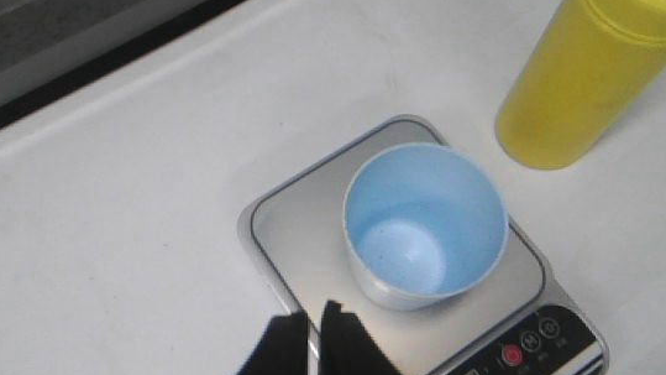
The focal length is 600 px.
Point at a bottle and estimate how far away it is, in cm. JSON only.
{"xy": [634, 5], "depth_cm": 26.3}
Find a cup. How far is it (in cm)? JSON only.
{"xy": [425, 222], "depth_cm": 34.1}
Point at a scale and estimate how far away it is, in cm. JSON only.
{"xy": [499, 353], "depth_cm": 35.2}
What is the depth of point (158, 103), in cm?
43.0
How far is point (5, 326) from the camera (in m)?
0.374
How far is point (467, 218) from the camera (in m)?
0.304
